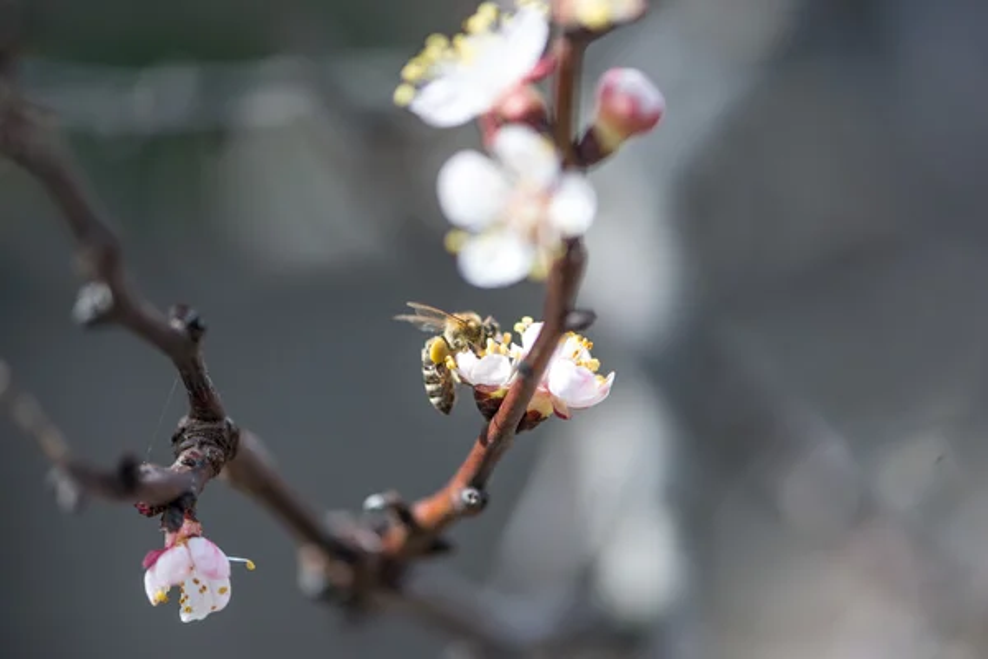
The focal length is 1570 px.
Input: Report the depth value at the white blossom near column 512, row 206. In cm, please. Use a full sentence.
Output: The white blossom near column 512, row 206 has a depth from the camera of 19.1 cm.
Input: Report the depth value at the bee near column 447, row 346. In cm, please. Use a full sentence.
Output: The bee near column 447, row 346 has a depth from the camera of 24.1 cm.
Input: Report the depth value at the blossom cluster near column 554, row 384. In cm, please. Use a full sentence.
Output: The blossom cluster near column 554, row 384 has a depth from the camera of 22.1 cm.
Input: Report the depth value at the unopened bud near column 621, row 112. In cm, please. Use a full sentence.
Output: The unopened bud near column 621, row 112 has a depth from the camera of 19.2 cm.
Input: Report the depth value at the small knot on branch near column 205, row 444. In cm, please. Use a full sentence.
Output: The small knot on branch near column 205, row 444 has a depth from the camera of 21.5 cm.
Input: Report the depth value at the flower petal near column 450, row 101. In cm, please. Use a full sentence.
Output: The flower petal near column 450, row 101 has a depth from the camera of 20.2 cm.
